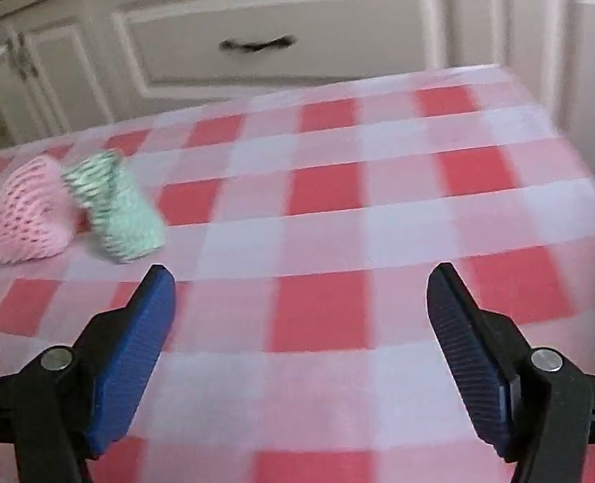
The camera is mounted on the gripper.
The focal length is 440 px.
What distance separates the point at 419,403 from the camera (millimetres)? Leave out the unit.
195
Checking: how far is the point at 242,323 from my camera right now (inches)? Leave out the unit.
9.9
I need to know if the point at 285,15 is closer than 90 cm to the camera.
yes
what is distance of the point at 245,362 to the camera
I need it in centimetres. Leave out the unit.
23.2
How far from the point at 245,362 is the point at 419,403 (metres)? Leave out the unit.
0.094
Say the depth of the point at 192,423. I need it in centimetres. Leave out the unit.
20.9
